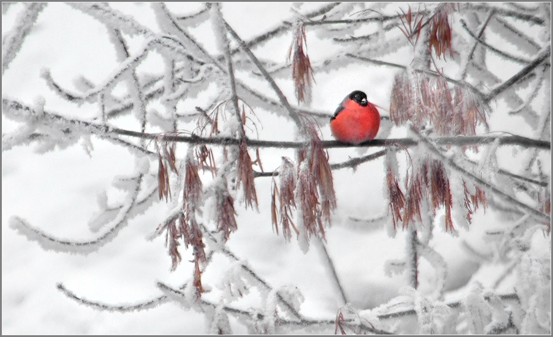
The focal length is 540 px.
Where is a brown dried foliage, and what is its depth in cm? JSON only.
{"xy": [305, 190], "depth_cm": 86.2}
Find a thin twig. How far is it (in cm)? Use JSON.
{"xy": [229, 72], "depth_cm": 91.0}
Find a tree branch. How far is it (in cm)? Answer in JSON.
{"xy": [267, 77], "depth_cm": 89.8}
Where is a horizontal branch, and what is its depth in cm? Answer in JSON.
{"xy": [281, 144], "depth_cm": 90.5}
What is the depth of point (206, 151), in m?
0.881
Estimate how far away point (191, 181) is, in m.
0.860
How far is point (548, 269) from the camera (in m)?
1.124
